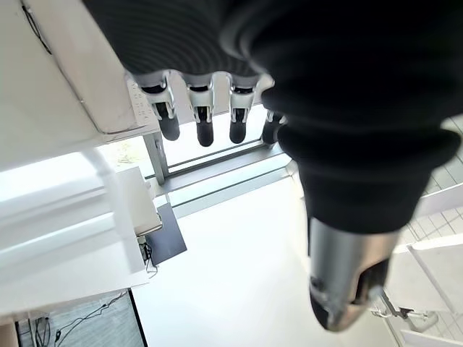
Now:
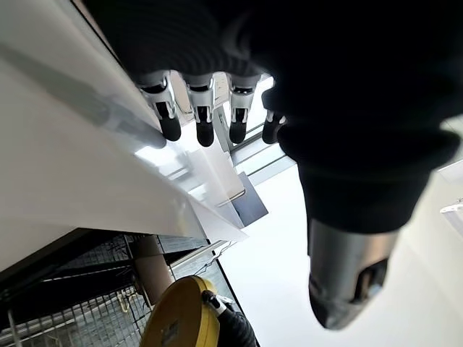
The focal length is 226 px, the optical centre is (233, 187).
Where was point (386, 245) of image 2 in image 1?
on the gripper
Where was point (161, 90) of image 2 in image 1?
on the gripper
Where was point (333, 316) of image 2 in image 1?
on the gripper
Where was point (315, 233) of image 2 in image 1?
on the gripper
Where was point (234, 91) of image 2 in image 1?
on the gripper
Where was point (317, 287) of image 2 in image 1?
on the gripper
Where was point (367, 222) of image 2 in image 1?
on the gripper
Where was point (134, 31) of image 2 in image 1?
on the gripper
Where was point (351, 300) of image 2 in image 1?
on the gripper
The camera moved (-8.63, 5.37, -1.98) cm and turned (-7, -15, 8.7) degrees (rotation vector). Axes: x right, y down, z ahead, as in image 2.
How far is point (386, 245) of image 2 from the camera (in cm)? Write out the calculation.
Same point in image 1: it moves with the camera, so can't triangulate
Depth by eye ≈ 7.0 cm
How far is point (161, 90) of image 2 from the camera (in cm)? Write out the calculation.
Same point in image 1: it moves with the camera, so can't triangulate
Depth by eye ≈ 12.4 cm
